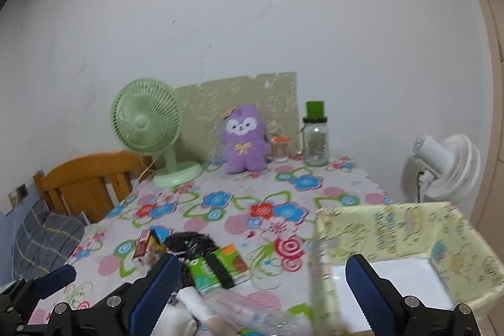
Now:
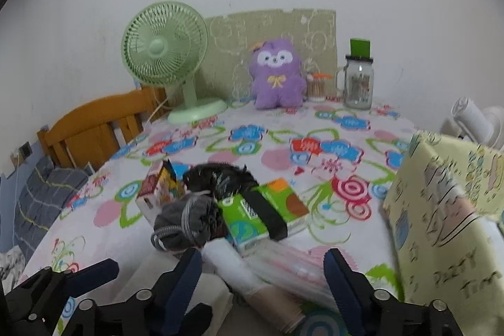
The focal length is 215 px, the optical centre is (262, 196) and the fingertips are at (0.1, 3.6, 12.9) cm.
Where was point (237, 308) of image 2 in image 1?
[199, 330]
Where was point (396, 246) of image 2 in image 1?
[313, 290]
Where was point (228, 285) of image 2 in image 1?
[193, 315]
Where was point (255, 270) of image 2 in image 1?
[210, 307]
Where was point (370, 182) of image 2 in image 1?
[306, 240]
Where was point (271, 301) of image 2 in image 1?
[218, 325]
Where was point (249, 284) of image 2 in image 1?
[205, 314]
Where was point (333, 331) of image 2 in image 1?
out of view
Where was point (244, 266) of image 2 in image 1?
[202, 304]
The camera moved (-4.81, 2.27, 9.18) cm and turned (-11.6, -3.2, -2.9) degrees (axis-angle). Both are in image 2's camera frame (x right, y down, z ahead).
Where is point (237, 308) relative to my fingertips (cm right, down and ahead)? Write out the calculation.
Match in image 1: (199, 330)
Lens distortion: too large to triangulate
Estimated depth ~ 14.7 cm
Right of the camera ~ -1.9 cm
Down from the camera ~ 8.5 cm
From the fingertips = (right, down, depth) - fingertips = (-1.9, 8.5, 14.7) - (0.1, 3.6, 12.9) = (-2.0, 4.9, 1.8) cm
Between the fingers? no
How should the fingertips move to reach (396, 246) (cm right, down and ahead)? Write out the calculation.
Match in image 1: (313, 290)
Lens distortion: too large to triangulate
Estimated depth ~ 16.1 cm
Right of the camera ~ 12.0 cm
Down from the camera ~ 4.4 cm
From the fingertips = (right, down, depth) - fingertips = (12.0, 4.4, 16.1) - (0.1, 3.6, 12.9) = (11.9, 0.8, 3.2) cm
Between the fingers? no
